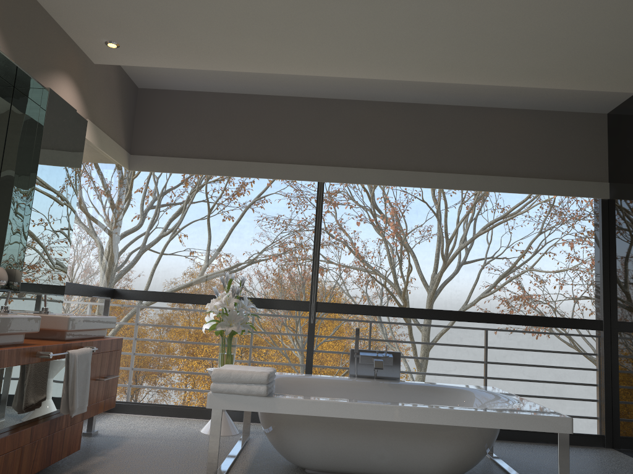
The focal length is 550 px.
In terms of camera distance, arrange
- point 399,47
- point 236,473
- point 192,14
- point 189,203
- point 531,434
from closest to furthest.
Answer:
point 236,473 < point 192,14 < point 399,47 < point 531,434 < point 189,203

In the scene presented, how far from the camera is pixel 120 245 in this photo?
7.48 metres

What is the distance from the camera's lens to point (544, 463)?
13.1ft

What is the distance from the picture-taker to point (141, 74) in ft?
16.2

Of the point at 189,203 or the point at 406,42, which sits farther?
the point at 189,203

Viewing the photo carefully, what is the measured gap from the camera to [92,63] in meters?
4.24

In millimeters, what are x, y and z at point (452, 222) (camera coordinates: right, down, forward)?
(1722, -114, 6925)

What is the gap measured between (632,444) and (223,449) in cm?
323

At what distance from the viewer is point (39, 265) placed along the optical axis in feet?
11.8

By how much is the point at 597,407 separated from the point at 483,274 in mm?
3410

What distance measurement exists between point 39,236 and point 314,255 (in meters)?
2.28

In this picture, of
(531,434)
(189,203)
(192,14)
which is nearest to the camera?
(192,14)

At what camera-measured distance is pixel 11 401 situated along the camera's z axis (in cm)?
265

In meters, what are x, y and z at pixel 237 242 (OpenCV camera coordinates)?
(-1.02, 0.14, 7.06)

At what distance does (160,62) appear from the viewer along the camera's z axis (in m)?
4.18

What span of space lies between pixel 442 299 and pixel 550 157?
225 cm

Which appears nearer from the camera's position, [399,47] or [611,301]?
[399,47]

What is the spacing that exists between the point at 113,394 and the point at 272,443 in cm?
123

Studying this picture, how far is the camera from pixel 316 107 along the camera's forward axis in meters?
5.18

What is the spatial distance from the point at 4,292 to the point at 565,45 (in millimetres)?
3816

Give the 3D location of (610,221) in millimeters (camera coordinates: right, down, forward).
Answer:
(2652, -93, 4946)

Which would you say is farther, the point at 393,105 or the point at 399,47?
the point at 393,105

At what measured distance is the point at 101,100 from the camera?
175 inches
